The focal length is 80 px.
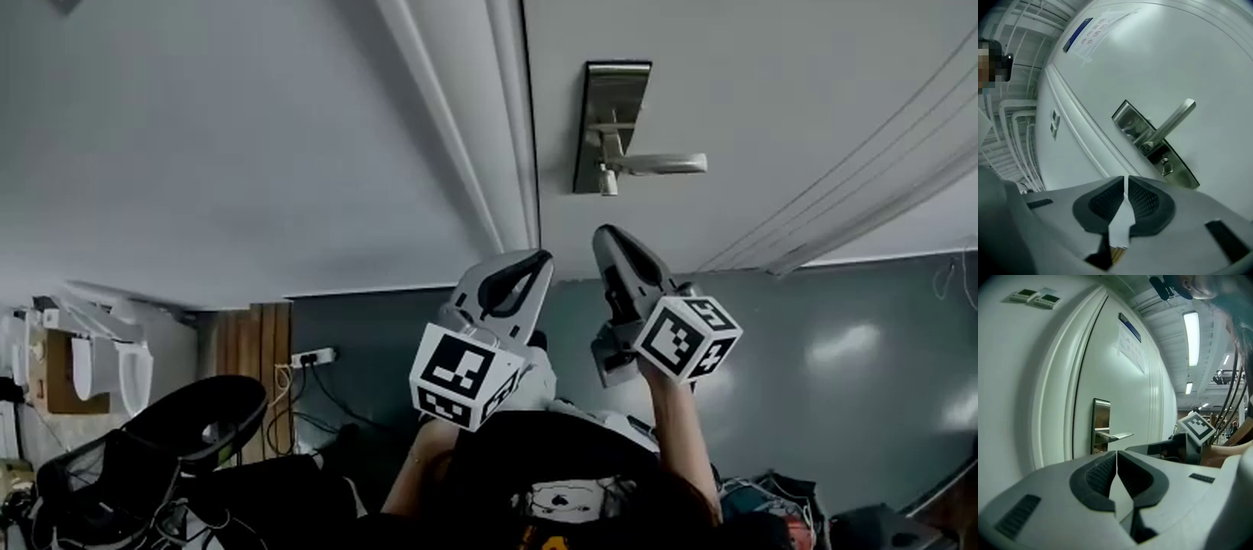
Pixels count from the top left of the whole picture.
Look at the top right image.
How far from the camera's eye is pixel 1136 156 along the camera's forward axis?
0.771 ft

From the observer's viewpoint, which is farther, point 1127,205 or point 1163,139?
point 1127,205

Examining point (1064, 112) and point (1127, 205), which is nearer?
point (1127, 205)

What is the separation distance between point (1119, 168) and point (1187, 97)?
11.34 inches

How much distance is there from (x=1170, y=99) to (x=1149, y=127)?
0.091 m

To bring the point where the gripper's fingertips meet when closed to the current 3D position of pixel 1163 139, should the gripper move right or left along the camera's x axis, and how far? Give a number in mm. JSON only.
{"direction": "right", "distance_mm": 112}

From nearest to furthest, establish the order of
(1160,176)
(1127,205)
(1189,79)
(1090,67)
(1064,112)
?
(1189,79) < (1160,176) < (1090,67) < (1127,205) < (1064,112)

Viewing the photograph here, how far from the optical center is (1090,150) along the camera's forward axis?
11.99 inches

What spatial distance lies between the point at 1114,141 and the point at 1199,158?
25.4 cm

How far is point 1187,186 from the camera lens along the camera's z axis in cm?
16.0

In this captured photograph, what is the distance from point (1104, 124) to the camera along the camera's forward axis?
0.274 metres

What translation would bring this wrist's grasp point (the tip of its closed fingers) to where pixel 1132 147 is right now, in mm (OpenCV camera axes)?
(44, -20, 130)

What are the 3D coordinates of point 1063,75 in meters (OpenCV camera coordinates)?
(-0.324, -0.365, 0.377)

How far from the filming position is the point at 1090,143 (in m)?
0.305

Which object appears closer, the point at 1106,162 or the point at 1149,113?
the point at 1149,113

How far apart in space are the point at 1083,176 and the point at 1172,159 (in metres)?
0.448

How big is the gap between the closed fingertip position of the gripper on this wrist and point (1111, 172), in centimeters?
18.6

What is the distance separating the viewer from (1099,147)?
0.957ft

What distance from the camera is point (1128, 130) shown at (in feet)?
0.731

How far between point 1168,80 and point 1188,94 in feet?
0.199

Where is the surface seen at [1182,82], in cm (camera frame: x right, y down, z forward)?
(15.8, -13.3, 13.2)

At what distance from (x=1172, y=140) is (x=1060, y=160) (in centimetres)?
71.6

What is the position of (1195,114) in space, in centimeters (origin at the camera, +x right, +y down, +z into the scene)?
(18.5, -5.5, 13.2)

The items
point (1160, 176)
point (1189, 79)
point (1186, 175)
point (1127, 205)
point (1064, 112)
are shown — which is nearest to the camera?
point (1189, 79)

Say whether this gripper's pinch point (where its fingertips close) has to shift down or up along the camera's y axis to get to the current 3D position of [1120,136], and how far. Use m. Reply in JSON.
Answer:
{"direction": "up", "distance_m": 0.054}

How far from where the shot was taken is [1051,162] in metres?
0.750

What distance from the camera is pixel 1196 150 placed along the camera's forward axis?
0.143 m
